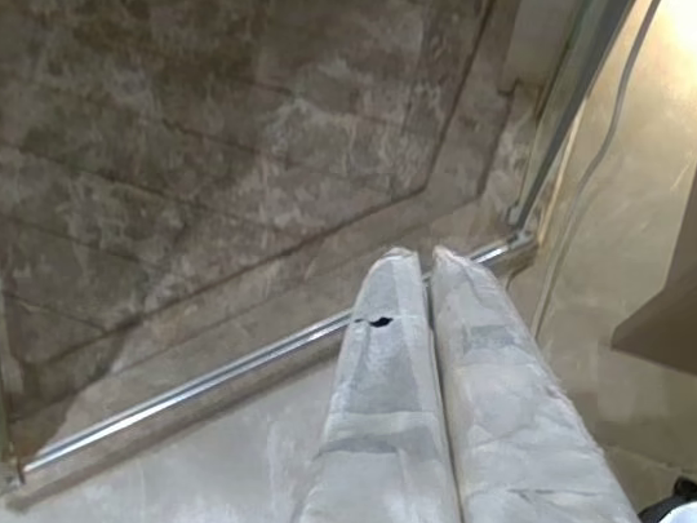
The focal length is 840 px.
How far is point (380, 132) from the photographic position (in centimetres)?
87.1

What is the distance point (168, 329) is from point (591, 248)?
1.405 feet

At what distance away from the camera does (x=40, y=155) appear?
0.86 m

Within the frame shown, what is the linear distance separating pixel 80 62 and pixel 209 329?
0.33 m

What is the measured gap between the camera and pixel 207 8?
36.48 inches

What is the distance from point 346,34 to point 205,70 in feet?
0.51

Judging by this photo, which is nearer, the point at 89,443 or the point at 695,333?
the point at 695,333

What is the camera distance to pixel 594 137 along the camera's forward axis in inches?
35.04

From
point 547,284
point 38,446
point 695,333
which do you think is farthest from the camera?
point 547,284

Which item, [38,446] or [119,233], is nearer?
[38,446]

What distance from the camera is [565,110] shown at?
2.612ft

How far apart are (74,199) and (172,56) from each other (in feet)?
0.62

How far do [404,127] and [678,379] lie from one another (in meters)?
0.37

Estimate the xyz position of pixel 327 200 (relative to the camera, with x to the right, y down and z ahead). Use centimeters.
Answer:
(-2.1, -6.0, 84.2)

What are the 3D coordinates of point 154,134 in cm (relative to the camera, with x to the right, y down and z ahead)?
(-20.0, -12.9, 87.0)

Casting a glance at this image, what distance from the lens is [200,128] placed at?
0.87m

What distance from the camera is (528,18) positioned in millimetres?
770

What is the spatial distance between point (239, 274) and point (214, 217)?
0.216 ft

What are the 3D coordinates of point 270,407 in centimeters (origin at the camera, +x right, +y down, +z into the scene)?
(-7.3, 13.8, 78.1)

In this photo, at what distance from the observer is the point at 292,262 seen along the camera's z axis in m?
0.82

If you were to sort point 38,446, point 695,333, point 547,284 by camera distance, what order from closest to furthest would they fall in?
point 695,333 < point 38,446 < point 547,284

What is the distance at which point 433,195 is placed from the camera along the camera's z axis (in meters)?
0.84

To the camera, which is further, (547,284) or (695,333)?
(547,284)
